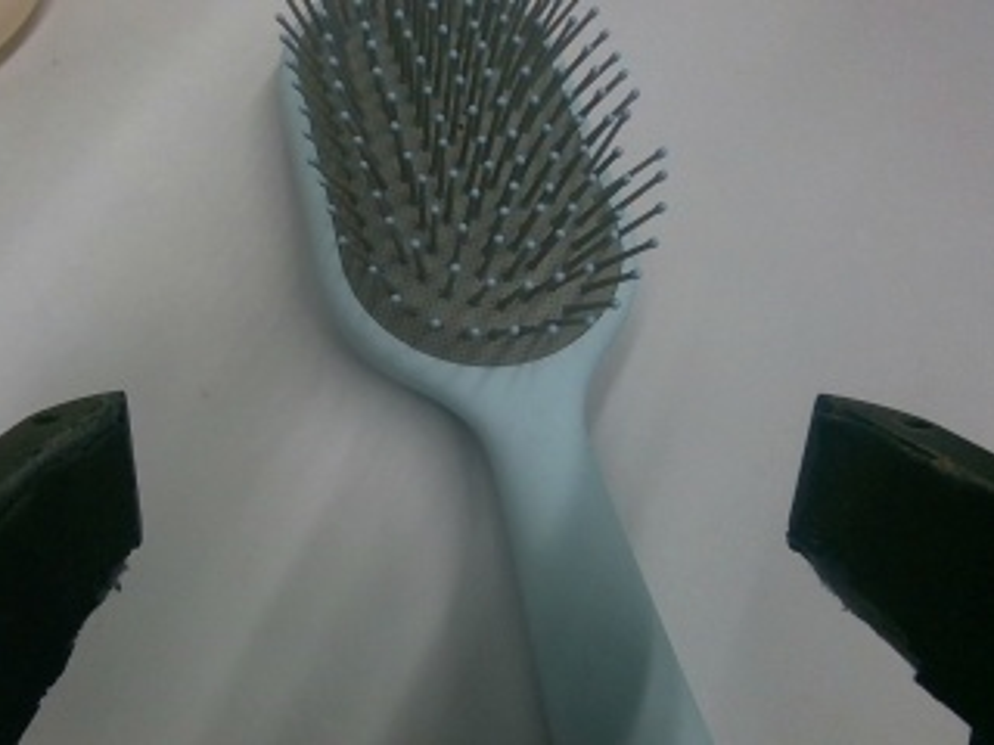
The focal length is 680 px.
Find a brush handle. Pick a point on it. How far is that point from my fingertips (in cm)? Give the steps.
Where the fingertips would meet: pixel (461, 417), depth ≈ 11.4 cm
Brush handle: pixel (616, 696), depth ≈ 11.4 cm
Ahead = object depth - fingertip depth = 11.4 - 11.4 = 0.0 cm
Right of the fingertips ≈ 2.6 cm
Down from the fingertips ≈ 4.8 cm
Distance = √(ahead² + right² + down²) = √(0.0² + 2.6² + 4.8²) = 5.5 cm
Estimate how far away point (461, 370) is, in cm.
13.5
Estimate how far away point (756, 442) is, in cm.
15.3
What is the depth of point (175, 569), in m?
0.138
